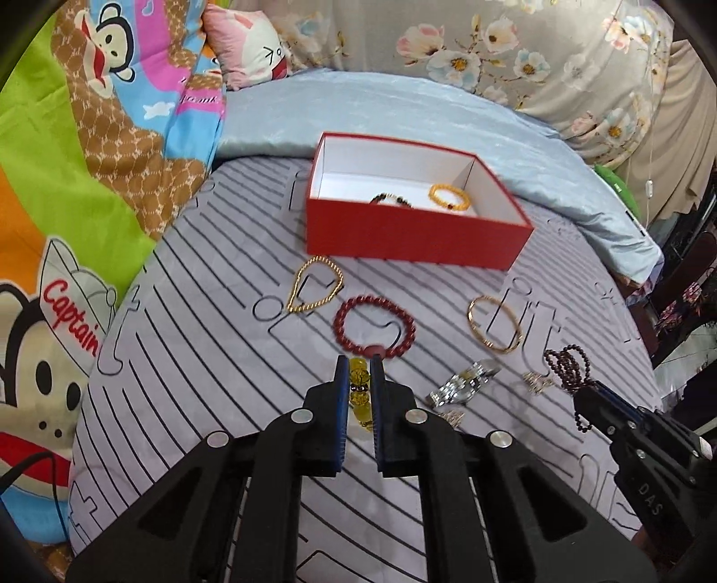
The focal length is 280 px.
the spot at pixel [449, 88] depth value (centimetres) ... 84.5
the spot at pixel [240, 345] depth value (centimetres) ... 19.5
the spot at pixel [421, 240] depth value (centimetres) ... 25.1
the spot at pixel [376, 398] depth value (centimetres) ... 8.5
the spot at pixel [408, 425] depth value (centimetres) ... 7.0
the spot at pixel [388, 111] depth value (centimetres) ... 53.4
